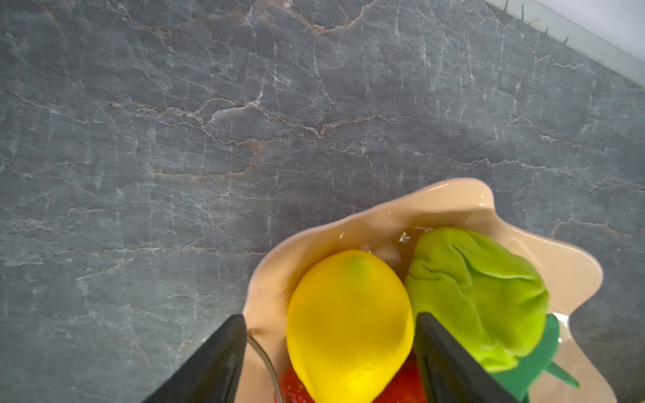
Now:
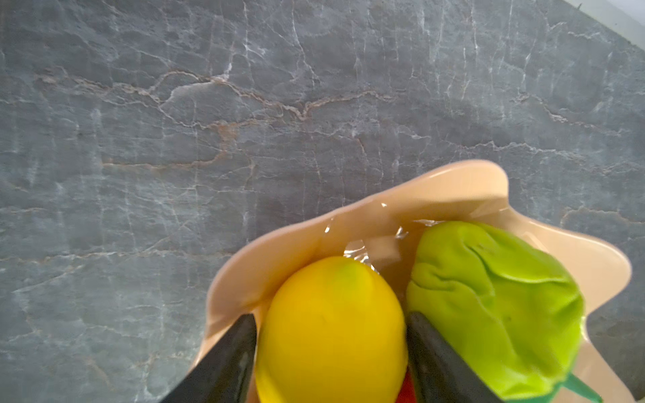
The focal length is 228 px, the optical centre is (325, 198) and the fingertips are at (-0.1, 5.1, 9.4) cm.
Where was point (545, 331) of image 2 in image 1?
[511, 315]
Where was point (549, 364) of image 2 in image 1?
[510, 339]
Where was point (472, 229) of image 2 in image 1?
[459, 233]
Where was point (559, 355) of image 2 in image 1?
[520, 334]
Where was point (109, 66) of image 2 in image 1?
[164, 94]
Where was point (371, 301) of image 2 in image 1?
[375, 287]
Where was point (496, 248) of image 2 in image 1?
[476, 249]
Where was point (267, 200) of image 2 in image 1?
[288, 207]
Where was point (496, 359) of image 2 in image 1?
[467, 333]
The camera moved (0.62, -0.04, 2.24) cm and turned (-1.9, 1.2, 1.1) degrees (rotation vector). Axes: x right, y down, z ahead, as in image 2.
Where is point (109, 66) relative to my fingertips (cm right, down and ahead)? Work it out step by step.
Match in image 1: (164, 94)
Lens distortion: small
With the camera's turn undone = (164, 94) rotated by (1.9, -1.2, -1.1) degrees = (152, 86)
Disparity in x = 152 − 109 = 43 px
Pixels from centre = 152 − 325 = -173 px
Depth = (focal length × move right − pixels from centre × move ahead) ÷ disparity = (228 × 0.62 − (-173) × 2.24) ÷ 43 = (141.36 − (-387.52)) ÷ 43 = 528.88 ÷ 43 = 12.3 cm
Right of the camera ≈ -11.8 cm
Down from the camera ≈ -6.7 cm
From the fingertips = (right, down, depth) − fingertips = (-11.8, -6.7, 12.3) − (-0.1, 5.1, 9.4) = (-11.7, -11.8, 2.9) cm
Would closing now pinch that exact spot? no
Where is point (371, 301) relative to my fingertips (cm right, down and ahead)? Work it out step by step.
Match in image 1: (375, 287)
Lens distortion: small
With the camera's turn undone = (375, 287) rotated by (1.9, -1.2, -1.1) degrees = (371, 277)
Disparity in y = 277 − 301 = -24 px
Pixels from centre = 277 − 198 = 79 px
Depth = (focal length × move down − pixels from centre × move ahead) ÷ disparity = (228 × (-0.04) − 79 × 2.24) ÷ (-24) = (-9.12 − 176.96) ÷ (-24) = -186.08 ÷ (-24) = 7.8 cm
Right of the camera ≈ 1.5 cm
Down from the camera ≈ 3.3 cm
From the fingertips = (right, down, depth) − fingertips = (1.5, 3.3, 7.8) − (-0.1, 5.1, 9.4) = (1.6, -1.8, -1.6) cm
Would closing now pinch that exact spot? no
